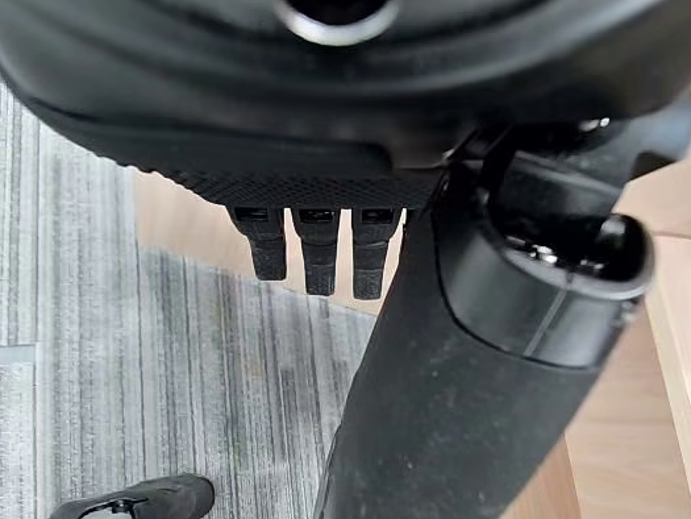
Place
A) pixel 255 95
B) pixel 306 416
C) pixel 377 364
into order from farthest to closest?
pixel 306 416 > pixel 377 364 > pixel 255 95

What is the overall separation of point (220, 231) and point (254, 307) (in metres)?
0.19

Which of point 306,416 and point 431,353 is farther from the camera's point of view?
point 306,416

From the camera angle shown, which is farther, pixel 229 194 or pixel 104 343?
pixel 104 343

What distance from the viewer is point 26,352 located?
0.52 m

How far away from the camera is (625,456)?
25.71 inches

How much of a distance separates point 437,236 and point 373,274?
106mm

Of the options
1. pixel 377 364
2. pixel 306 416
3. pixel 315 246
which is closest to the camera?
pixel 377 364

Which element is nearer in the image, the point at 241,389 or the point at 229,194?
the point at 229,194

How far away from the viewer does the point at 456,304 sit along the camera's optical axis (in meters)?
0.06

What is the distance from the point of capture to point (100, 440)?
0.53 m

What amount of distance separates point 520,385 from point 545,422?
0.034 feet

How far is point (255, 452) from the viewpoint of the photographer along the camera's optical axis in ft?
1.95

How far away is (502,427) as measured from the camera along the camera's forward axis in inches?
2.67

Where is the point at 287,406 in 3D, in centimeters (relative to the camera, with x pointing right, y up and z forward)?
(-9.2, -23.5, 63.2)

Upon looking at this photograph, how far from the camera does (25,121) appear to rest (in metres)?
0.60

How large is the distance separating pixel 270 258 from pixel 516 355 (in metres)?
0.12

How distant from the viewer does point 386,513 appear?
0.269 feet

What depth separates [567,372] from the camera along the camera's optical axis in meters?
0.06

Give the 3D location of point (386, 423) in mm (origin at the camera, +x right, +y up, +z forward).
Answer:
(8, -31, 75)

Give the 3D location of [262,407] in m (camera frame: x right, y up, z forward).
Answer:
(-0.128, -0.230, 0.616)

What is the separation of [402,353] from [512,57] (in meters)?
0.05

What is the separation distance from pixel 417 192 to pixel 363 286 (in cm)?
9.5
